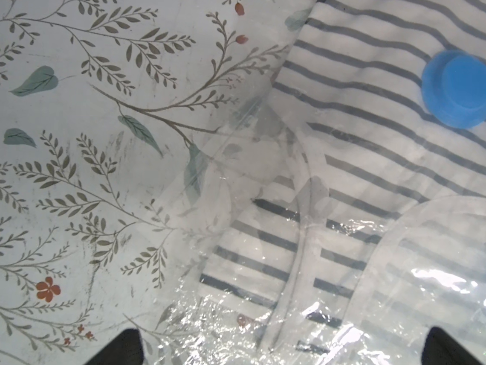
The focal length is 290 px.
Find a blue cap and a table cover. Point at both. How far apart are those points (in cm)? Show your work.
Blue cap: at (457, 88), depth ≈ 20.0 cm
Table cover: at (4, 147), depth ≈ 19.7 cm
Gap in the image plane ≈ 31.6 cm
Depth gap = 20.0 - 19.7 = 0.3 cm
Distance = √(gap in the image plane² + depth gap²) = √(31.6² + 0.3²) = 31.6 cm
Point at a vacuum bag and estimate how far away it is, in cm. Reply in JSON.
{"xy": [381, 213], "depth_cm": 19.7}
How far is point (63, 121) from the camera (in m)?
0.20
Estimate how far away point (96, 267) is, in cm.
18.7
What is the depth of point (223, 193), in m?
0.20
